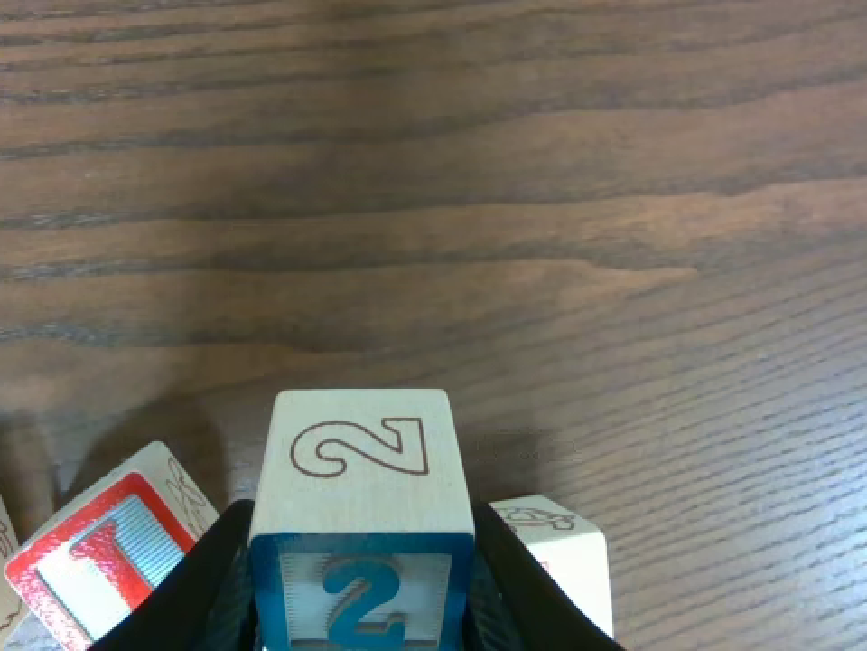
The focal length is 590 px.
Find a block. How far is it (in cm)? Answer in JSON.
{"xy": [363, 523], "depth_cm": 7.7}
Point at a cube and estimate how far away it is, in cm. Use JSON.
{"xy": [111, 543], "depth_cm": 10.7}
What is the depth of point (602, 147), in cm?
16.2
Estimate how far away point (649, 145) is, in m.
0.165
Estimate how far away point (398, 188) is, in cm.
15.1
